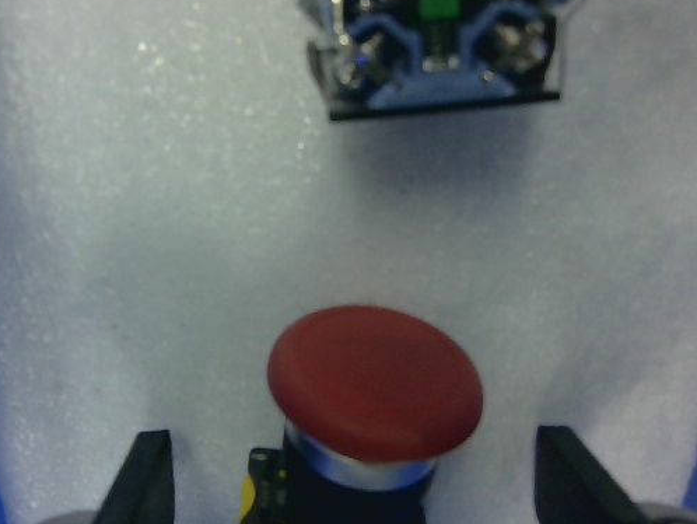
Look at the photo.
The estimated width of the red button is forty-two millimetres.
